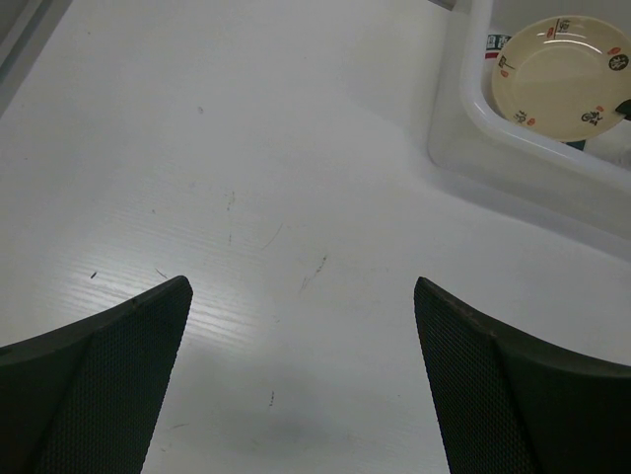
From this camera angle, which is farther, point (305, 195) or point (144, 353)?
point (305, 195)

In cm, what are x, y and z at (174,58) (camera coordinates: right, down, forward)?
(-14.7, -18.8, 39.8)

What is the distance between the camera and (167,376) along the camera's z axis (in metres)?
0.13

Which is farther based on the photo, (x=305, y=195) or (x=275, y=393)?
(x=305, y=195)

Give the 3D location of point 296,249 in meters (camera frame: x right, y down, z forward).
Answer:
(-0.019, 0.008, 0.379)

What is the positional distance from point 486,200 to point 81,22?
0.47 metres

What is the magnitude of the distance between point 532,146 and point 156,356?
34.8 cm

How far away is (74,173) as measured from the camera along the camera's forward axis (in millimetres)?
344

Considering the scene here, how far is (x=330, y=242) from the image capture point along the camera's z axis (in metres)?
0.39

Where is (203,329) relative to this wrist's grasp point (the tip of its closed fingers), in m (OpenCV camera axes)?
(-0.092, 0.061, 0.188)

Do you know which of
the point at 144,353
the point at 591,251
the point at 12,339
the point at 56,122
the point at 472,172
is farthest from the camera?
the point at 591,251

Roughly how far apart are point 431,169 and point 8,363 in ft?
1.43

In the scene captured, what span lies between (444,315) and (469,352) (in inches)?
0.74

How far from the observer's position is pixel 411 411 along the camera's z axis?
0.37 metres

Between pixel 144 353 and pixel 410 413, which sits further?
pixel 410 413

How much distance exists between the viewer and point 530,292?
0.44 meters

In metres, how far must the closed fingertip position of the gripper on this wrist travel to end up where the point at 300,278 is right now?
0.22

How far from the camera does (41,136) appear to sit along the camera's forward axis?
0.34m

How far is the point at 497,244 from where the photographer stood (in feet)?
1.45

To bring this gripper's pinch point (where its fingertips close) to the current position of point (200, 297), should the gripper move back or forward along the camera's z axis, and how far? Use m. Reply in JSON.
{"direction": "forward", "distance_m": 0.195}

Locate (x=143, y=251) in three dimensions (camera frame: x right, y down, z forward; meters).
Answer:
(-0.152, 0.009, 0.342)

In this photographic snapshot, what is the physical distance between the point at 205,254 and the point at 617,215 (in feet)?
1.48

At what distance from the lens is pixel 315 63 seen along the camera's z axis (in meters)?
0.44

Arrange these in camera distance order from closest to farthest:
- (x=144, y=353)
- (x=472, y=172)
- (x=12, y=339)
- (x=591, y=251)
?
(x=144, y=353)
(x=12, y=339)
(x=472, y=172)
(x=591, y=251)

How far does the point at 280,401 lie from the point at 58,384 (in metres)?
0.29

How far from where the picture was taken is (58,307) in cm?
31.3

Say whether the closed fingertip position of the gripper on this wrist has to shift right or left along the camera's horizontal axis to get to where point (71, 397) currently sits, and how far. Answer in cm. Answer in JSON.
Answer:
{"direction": "left", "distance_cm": 4.5}
